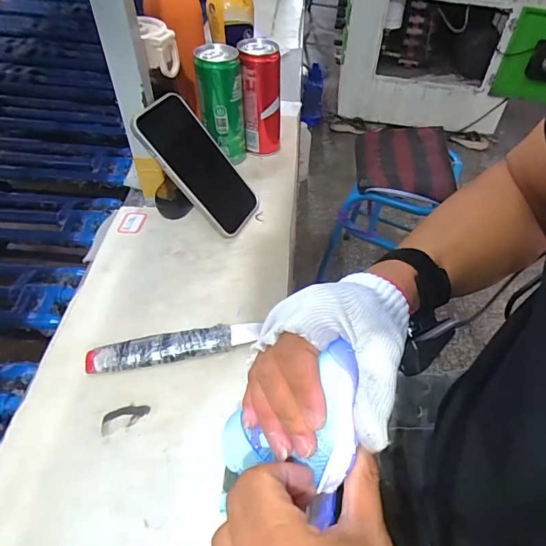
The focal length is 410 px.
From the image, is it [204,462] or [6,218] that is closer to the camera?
[204,462]

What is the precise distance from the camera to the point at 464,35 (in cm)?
171.6

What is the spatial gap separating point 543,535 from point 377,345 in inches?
5.35

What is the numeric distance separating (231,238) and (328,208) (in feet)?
3.858

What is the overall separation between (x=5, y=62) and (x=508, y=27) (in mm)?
1712

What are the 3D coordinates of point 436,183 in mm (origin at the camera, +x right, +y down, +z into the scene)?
(377, -207, 914)

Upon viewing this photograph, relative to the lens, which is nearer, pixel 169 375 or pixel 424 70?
pixel 169 375

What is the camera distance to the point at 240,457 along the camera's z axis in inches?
10.64

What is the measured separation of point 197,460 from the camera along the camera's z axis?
341mm

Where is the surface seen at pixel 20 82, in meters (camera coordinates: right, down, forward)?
(-0.502, -0.383, 0.886)

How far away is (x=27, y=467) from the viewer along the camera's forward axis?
0.336m

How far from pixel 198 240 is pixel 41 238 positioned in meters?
0.247

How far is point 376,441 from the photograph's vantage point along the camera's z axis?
22.2 centimetres

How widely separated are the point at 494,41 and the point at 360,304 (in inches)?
80.49

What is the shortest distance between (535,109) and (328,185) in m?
1.049

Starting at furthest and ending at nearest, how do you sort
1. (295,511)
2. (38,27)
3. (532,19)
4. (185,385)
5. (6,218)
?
1. (532,19)
2. (38,27)
3. (6,218)
4. (185,385)
5. (295,511)

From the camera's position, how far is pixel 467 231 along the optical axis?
0.357 meters

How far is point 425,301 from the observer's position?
1.114ft

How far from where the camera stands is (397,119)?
74.67 inches

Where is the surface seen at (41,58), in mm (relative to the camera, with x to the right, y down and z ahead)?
(-513, -479, 980)

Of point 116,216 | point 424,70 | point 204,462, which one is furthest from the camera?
point 424,70

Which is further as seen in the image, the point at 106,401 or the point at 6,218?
the point at 6,218

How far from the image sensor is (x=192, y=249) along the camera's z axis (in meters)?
0.491
